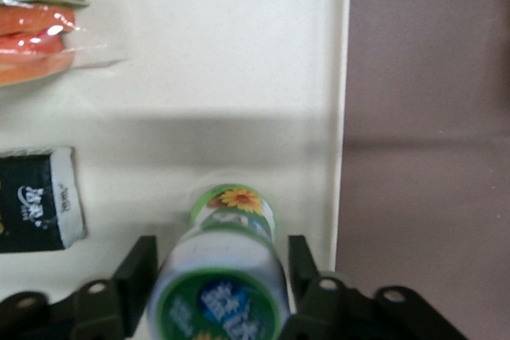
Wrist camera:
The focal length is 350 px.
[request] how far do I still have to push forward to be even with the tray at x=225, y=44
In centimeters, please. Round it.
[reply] Approx. 5 cm.
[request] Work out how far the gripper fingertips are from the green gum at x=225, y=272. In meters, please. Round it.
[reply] Approx. 0.03 m.
